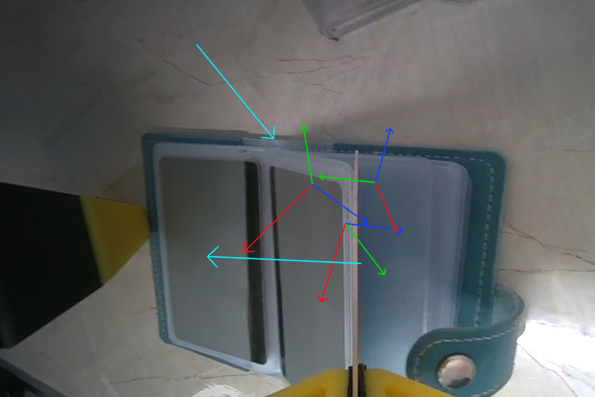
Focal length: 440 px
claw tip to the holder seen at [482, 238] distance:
2.6 inches
